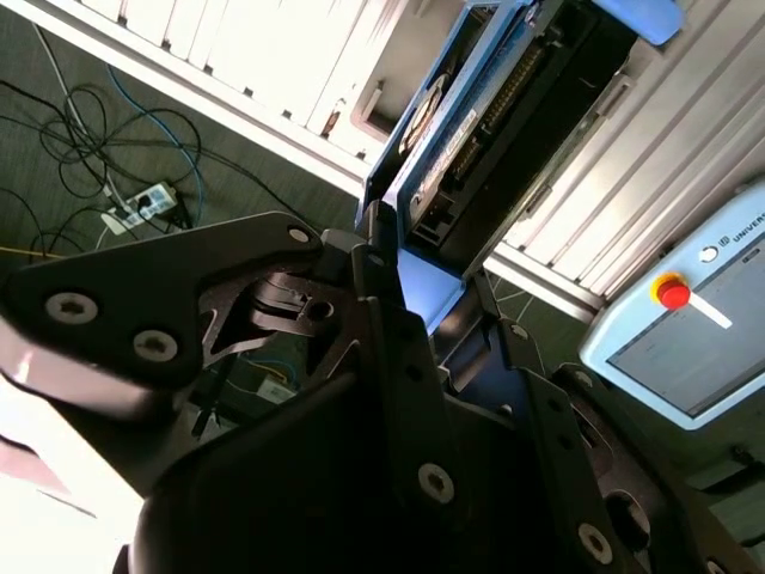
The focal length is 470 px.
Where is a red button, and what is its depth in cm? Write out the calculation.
Position in the image: (673, 293)
Endpoints: (663, 283), (684, 304)
Apparent size = √((684 - 663)² + (304 - 283)²) = 30 px
Real size ≈ 3.0 cm
Distance = focal length · real size / apparent size = 470 · 3.0 / 30 = 47.0 cm
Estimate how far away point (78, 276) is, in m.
0.07
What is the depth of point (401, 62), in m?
0.42
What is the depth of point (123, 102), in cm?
125.4
